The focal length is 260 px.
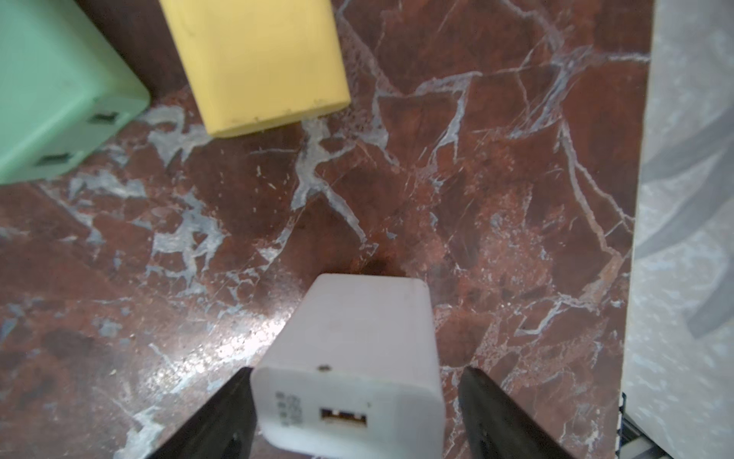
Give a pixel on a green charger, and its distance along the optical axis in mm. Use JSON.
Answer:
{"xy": [52, 100], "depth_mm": 61}

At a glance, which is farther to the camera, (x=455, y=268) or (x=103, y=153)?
(x=455, y=268)

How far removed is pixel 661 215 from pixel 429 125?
21.8cm

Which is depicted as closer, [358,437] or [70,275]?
[358,437]

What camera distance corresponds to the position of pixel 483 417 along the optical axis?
0.08 meters

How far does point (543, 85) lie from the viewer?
11.3cm

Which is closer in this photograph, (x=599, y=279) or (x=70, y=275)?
(x=70, y=275)

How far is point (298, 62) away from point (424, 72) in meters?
0.06

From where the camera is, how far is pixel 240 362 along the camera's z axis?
11.9cm

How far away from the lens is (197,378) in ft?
0.38

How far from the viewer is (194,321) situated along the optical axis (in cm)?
10.9

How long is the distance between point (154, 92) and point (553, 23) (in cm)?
15.4

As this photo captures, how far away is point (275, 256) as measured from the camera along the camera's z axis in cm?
10.9

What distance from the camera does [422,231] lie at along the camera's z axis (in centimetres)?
12.0

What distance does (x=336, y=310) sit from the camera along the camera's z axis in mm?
87

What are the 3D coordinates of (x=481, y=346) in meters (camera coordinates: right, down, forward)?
(0.072, 0.063, 0.151)

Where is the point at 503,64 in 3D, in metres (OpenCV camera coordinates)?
(0.060, -0.064, 0.106)

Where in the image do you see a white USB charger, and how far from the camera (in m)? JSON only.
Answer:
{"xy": [349, 358], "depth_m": 0.068}

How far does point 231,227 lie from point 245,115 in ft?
0.16
